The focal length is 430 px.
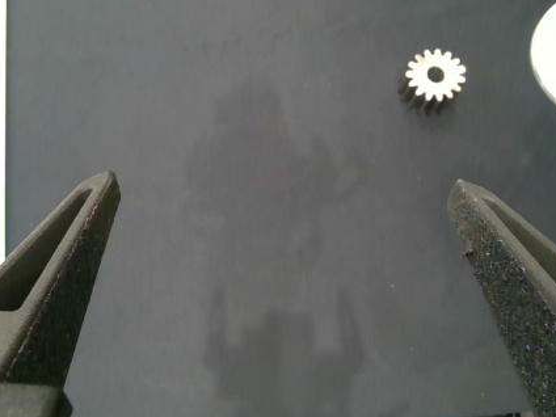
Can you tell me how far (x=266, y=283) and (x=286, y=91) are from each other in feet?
0.610

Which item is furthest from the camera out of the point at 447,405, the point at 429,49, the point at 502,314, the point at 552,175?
the point at 429,49

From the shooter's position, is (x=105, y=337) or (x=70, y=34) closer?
(x=105, y=337)

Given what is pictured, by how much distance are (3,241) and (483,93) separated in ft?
1.561

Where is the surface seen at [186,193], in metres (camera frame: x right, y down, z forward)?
(-0.086, -0.014, 0.396)

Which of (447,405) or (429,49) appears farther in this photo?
(429,49)

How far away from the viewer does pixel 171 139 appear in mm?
405

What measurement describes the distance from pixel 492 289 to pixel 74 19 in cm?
47.5

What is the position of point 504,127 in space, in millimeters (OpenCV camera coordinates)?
(208, -75, 406)

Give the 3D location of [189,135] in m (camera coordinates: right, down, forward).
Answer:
(-0.086, -0.071, 0.406)

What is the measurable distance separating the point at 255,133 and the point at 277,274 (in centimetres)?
13.5

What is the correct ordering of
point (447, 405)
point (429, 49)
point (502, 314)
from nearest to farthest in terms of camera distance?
point (502, 314) < point (447, 405) < point (429, 49)

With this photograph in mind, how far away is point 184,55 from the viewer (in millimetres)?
423

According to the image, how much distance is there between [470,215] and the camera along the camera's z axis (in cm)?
11.8

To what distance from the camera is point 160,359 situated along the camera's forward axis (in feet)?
1.204

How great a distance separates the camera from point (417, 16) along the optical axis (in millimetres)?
430

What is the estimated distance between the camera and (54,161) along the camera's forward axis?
40.1 centimetres

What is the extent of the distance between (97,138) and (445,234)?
13.29 inches

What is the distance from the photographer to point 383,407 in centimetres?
36.0

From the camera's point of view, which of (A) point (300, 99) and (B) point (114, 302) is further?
(A) point (300, 99)

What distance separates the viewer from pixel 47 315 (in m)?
0.077

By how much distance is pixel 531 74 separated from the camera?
0.416 metres

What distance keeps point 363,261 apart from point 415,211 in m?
0.065
